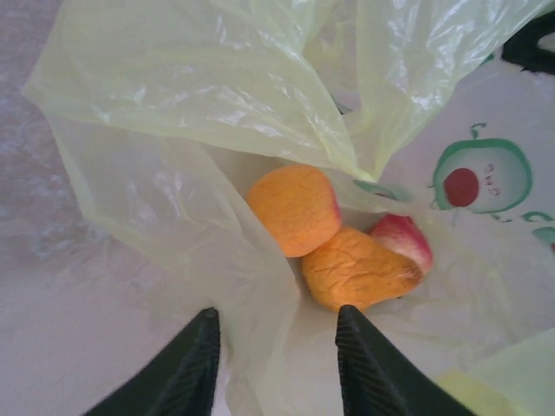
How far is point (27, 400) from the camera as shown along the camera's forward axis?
0.575 feet

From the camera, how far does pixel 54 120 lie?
0.728 ft

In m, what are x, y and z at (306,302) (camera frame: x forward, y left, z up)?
(0.273, -0.026, -0.078)

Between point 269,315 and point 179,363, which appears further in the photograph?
point 269,315

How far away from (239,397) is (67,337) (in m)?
0.115

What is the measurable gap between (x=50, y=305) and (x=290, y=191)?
160mm

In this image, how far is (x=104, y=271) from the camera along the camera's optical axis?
0.691 ft

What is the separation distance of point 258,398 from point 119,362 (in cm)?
9.7

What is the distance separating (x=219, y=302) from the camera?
0.774 ft

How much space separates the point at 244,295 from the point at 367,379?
0.179 m

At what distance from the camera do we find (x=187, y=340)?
0.229ft

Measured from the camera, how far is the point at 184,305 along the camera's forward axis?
0.228 m

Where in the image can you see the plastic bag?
(217, 78)

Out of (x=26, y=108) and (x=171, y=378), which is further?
(x=26, y=108)

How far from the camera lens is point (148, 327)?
0.213m

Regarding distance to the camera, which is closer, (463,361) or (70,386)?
(70,386)

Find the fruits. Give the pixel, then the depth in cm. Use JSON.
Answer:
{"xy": [295, 208], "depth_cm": 22.9}

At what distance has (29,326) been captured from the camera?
0.606 feet

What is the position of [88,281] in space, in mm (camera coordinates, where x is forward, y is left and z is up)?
(205, 113, -46)
